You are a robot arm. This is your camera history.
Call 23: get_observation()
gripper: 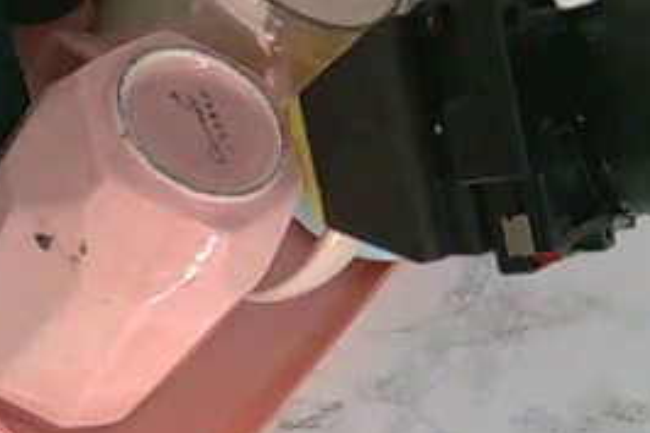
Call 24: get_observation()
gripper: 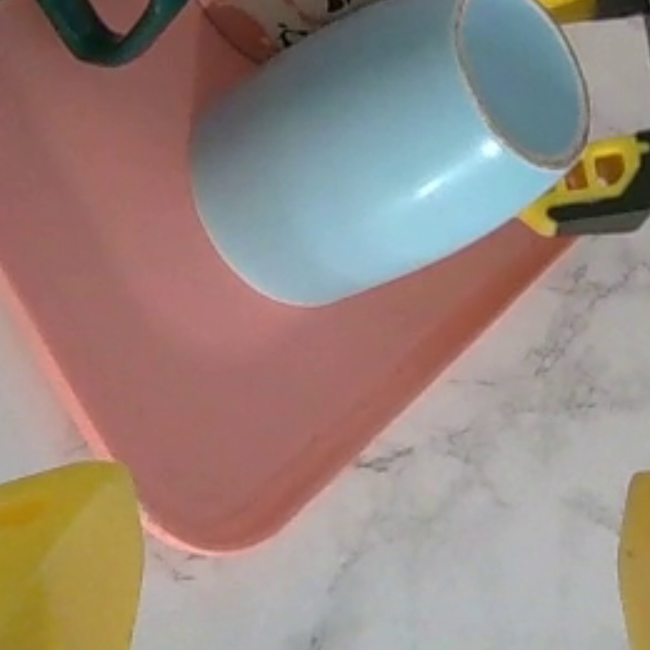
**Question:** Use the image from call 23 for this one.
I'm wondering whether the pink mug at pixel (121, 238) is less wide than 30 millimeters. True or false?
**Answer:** false

